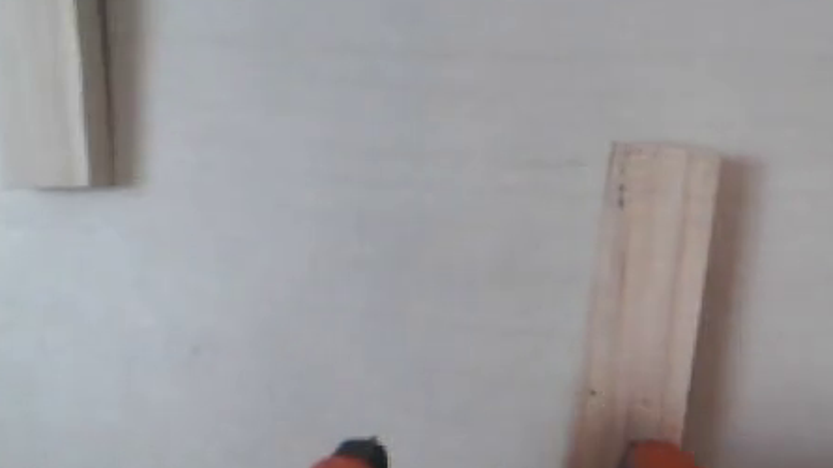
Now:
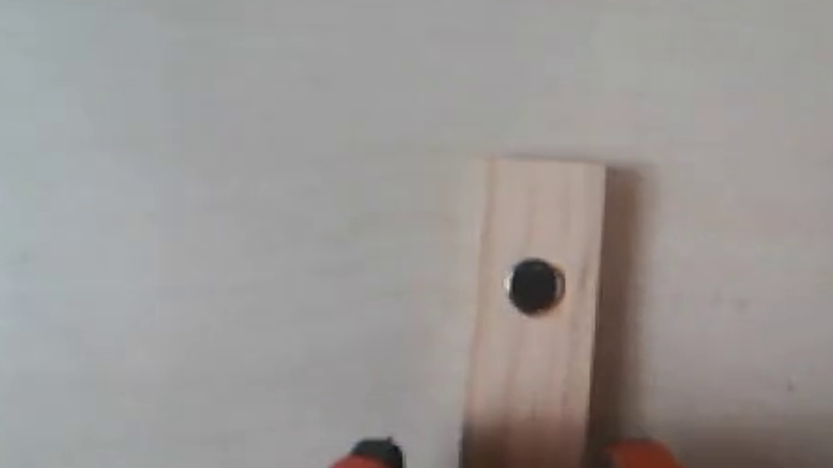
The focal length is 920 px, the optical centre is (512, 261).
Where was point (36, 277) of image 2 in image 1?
[569, 163]
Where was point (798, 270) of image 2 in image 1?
out of view
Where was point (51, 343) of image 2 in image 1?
[580, 226]
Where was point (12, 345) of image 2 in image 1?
[541, 226]
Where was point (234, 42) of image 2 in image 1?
out of view
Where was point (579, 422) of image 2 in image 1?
moved
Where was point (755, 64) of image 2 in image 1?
out of view
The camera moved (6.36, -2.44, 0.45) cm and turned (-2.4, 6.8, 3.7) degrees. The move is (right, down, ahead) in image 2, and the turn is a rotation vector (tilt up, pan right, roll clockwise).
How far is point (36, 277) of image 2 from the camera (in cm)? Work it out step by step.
In image 1: (569, 163)
Lens distortion: small
Corrected for the turn = (569, 163) rotated by (2.4, -6.8, -3.7) degrees = (452, 124)
Parallax in x = 452 − 36 = 416 px
Pixels from centre = 452 − 512 = -60 px
Depth = (focal length × move right − pixels from centre × move ahead) ÷ parallax = (920 × 6.36 − (-60) × 0.45) ÷ 416 = (5851.2 − (-27)) ÷ 416 = 5878.2 ÷ 416 = 14.1 cm
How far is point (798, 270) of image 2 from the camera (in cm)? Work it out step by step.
In image 1: out of view, so can't triangulate
Estimated depth ≈ 13.3 cm
